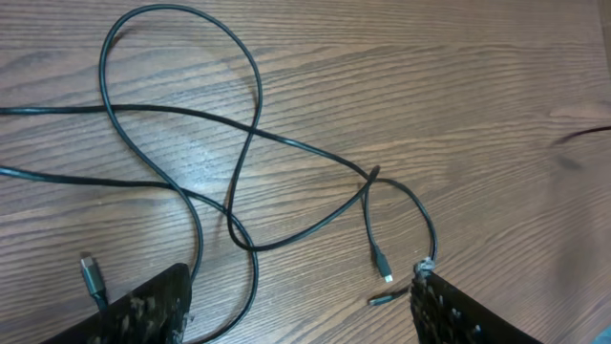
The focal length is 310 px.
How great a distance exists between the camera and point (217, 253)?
0.286 meters

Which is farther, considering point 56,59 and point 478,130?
point 478,130

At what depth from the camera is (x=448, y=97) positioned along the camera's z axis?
43.3 centimetres

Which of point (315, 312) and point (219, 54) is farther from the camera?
point (315, 312)

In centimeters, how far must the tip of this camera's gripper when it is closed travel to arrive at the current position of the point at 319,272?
24.6

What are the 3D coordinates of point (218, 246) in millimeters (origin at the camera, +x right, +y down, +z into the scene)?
(-82, 68, 287)

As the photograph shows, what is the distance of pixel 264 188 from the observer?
12.19 inches

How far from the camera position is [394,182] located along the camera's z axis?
381mm

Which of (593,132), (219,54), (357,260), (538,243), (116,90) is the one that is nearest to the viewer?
(116,90)

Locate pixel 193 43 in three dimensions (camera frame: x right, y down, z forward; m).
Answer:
(-0.106, -0.121, 0.288)

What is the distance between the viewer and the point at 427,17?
1.392 feet

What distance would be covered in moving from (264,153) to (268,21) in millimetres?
139

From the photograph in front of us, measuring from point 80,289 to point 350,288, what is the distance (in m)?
0.253

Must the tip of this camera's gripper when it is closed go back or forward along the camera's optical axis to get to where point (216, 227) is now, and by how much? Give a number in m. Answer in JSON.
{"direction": "forward", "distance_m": 0.192}

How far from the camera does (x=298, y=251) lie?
321 mm

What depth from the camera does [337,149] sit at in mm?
349

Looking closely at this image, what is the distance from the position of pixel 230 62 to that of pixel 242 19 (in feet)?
0.158

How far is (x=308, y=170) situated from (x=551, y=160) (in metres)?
0.473

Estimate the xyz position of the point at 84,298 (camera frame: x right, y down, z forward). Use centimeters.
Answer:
(-17.4, 9.9, 24.1)

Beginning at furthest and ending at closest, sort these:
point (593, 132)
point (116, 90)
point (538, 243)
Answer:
point (593, 132), point (538, 243), point (116, 90)

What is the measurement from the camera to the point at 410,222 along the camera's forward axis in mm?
389

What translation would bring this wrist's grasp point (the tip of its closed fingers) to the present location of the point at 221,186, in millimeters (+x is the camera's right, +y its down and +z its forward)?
(-79, -21, 196)

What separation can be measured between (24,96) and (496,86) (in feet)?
1.889

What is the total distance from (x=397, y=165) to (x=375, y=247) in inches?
4.08

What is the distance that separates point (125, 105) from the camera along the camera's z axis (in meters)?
0.259

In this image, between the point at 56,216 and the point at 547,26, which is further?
the point at 547,26

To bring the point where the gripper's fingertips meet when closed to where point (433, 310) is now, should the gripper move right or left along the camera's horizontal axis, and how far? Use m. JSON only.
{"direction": "right", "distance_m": 0.035}
